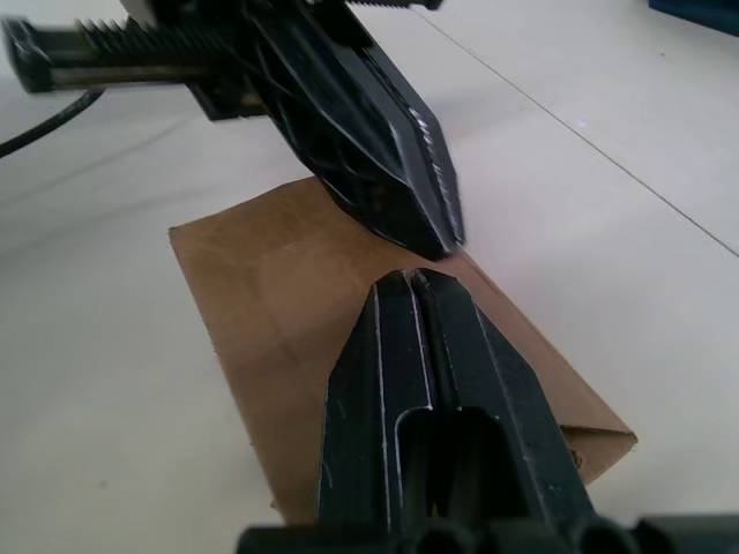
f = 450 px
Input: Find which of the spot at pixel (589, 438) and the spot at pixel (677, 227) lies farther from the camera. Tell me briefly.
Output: That's the spot at pixel (677, 227).
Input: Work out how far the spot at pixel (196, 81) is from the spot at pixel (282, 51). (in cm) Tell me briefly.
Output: 3.0 cm or so.
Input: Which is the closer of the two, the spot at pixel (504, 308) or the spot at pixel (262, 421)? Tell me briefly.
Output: I'd say the spot at pixel (262, 421).
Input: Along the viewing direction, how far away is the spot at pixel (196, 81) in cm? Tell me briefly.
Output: About 11.8 cm.
